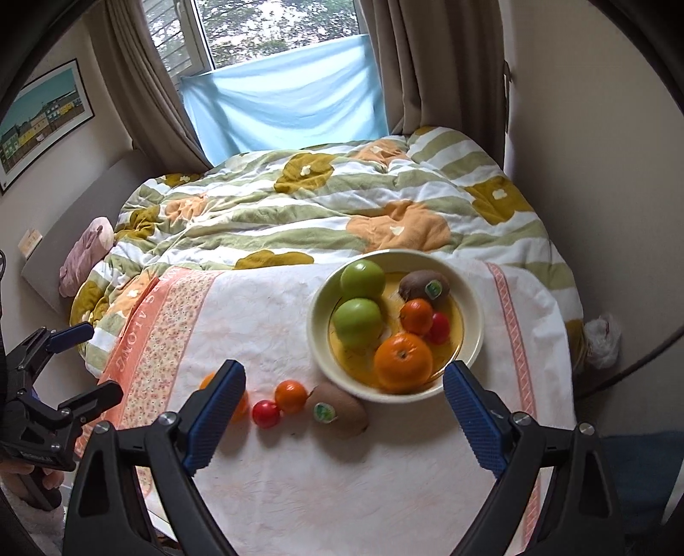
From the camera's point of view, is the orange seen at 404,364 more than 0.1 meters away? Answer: Yes
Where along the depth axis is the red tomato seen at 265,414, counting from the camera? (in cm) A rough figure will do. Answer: 24 centimeters from the camera.
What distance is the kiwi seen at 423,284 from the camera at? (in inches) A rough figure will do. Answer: That's 11 inches.
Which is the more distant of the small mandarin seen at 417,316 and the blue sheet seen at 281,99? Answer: That would be the blue sheet.
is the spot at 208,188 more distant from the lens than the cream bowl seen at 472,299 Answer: Yes
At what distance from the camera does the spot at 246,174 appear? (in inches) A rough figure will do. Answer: 42 inches, roughly.
